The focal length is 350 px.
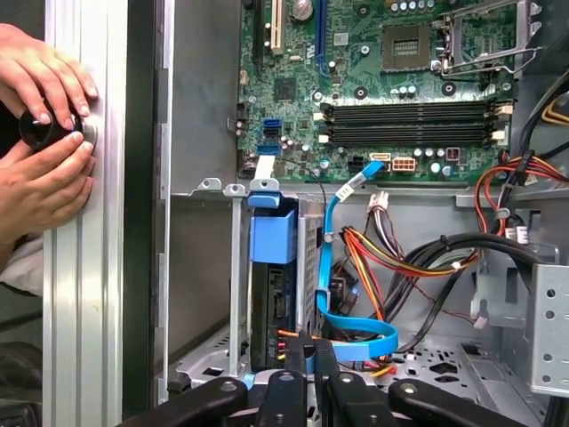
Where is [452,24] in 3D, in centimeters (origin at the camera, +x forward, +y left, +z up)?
(29.7, -14.4, 16.5)

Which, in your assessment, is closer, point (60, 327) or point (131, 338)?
point (131, 338)

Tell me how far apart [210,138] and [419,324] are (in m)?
0.254

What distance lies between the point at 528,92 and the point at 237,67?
26.6 centimetres

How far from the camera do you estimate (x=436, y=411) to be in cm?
9.5

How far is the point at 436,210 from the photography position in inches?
12.53

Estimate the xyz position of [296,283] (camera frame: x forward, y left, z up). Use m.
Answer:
(0.210, -0.007, -0.039)

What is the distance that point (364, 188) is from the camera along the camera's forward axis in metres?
0.335

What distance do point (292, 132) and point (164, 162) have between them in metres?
0.163

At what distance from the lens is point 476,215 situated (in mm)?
290

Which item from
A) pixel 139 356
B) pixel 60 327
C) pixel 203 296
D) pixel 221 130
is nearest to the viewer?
pixel 139 356

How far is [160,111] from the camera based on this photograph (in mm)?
205

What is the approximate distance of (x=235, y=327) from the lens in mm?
211

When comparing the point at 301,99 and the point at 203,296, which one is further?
the point at 301,99

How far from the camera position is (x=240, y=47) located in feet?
1.168

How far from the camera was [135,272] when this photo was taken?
0.674 ft

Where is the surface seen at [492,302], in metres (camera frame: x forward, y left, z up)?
(0.259, -0.155, -0.063)

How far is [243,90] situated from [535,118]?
0.842 feet

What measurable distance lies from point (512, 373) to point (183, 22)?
1.209 feet

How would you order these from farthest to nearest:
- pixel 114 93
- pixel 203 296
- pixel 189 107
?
pixel 114 93
pixel 203 296
pixel 189 107

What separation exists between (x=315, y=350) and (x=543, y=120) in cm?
25.4

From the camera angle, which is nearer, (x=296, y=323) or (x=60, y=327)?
(x=296, y=323)

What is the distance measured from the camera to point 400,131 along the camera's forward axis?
31.0 centimetres
